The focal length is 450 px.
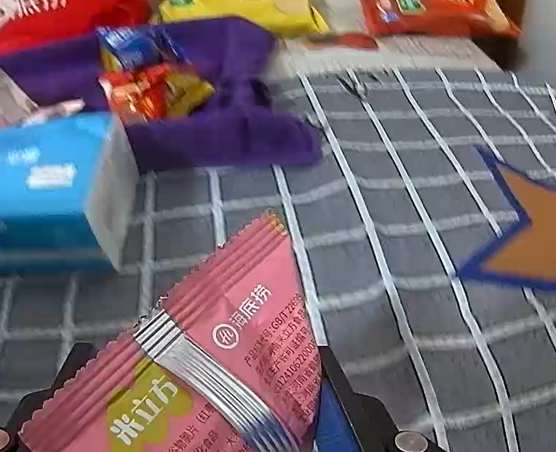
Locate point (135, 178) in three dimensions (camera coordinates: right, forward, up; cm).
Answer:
(-9.3, 28.5, 3.2)

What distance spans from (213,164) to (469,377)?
8.07 inches

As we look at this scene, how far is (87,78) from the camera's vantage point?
15.81 inches

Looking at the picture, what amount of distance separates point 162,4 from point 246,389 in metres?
0.454

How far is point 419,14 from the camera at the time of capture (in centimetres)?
45.1

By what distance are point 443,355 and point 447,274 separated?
0.051m

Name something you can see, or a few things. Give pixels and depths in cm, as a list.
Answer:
- pink snack packet (216, 386): 8.5 cm

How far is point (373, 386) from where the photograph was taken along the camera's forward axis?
0.186 m

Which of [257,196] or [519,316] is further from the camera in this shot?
[257,196]

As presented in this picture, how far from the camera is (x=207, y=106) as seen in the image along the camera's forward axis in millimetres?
334

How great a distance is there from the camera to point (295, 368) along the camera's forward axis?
98mm

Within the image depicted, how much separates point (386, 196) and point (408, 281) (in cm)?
6.5

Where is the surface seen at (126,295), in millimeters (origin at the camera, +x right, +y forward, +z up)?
(-80, 228, -37)

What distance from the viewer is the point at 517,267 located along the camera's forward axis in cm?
23.0

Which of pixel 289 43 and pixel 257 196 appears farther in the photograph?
pixel 289 43

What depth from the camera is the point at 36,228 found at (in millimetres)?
206

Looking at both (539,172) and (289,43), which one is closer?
(539,172)

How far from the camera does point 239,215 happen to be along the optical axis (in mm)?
268
